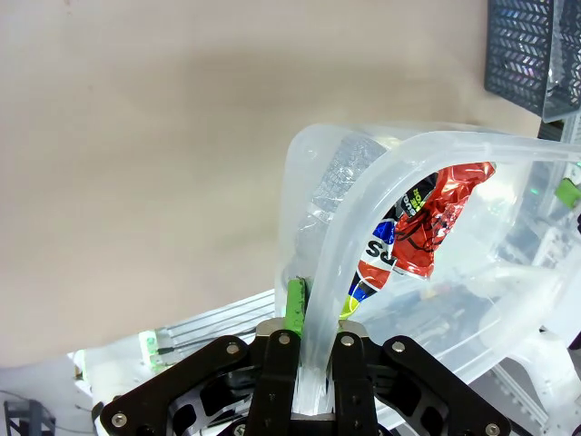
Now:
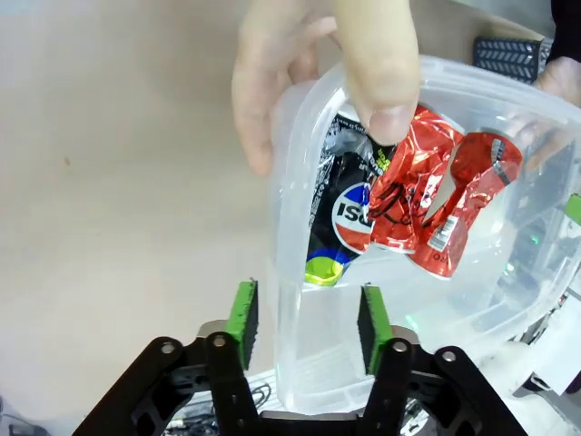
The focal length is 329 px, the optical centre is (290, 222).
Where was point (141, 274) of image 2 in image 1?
[136, 140]
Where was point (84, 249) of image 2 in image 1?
[72, 107]
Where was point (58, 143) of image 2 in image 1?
out of view
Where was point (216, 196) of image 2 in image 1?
[231, 43]
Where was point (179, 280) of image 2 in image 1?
[182, 149]
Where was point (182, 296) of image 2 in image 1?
[184, 172]
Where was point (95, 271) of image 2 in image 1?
[82, 136]
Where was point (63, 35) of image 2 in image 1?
out of view
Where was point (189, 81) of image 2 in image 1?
out of view
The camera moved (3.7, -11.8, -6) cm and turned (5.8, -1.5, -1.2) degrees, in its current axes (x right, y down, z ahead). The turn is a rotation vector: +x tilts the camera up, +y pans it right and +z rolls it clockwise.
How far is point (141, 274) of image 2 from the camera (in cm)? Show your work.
Same point in image 1: (136, 140)
Lens distortion: too large to triangulate
Estimated depth ≈ 37.1 cm
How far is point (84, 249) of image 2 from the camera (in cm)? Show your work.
Same point in image 1: (72, 107)
Lens distortion: too large to triangulate
Estimated depth ≈ 32.8 cm
